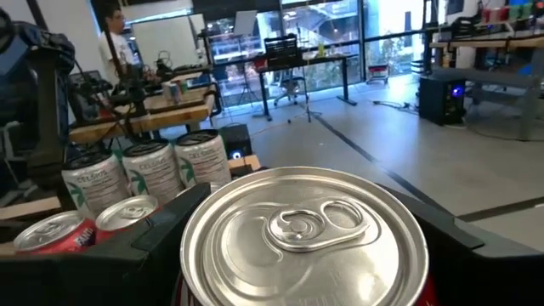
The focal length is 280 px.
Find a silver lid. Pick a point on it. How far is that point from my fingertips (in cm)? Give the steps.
Where the fingertips would meet: pixel (297, 197), depth ≈ 10.9 cm
Silver lid: pixel (303, 237), depth ≈ 7.2 cm
Forward = object depth - fingertip depth = 7.2 - 10.9 = -3.7 cm
Right of the fingertips ≈ -0.2 cm
Down from the fingertips ≈ 0.4 cm
Total distance = √(forward² + right² + down²) = √((-3.7)² + (-0.2)² + 0.4²) = 3.7 cm
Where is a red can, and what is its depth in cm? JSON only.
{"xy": [125, 212], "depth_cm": 26.4}
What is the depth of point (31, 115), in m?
1.686
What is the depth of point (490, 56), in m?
2.732
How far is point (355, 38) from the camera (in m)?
4.226
